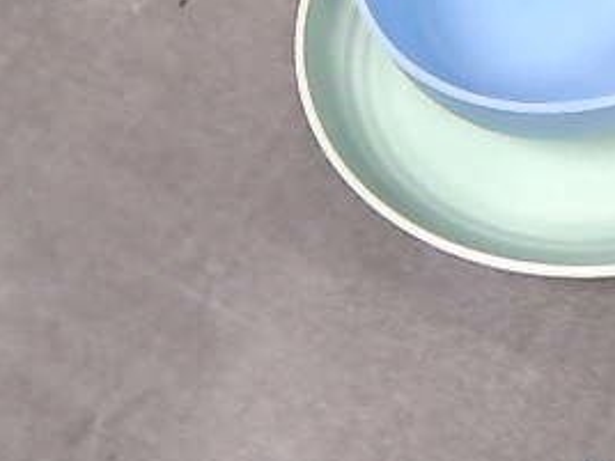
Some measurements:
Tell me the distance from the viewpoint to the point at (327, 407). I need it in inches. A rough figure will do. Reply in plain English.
The estimated depth of the point at (327, 407) from the camera is 13 inches.
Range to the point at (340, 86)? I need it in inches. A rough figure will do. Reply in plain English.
Seen from the camera, the point at (340, 86) lies at a depth of 15 inches.
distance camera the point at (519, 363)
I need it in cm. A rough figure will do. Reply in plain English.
The point at (519, 363) sits 33 centimetres from the camera.
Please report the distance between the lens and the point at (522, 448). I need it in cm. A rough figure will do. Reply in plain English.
From the viewpoint of this photo, the point at (522, 448) is 32 centimetres away.
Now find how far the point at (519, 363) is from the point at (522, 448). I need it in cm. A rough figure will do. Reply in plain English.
distance from the point at (522, 448) to the point at (519, 363) is roughly 3 centimetres
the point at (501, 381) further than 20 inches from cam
no
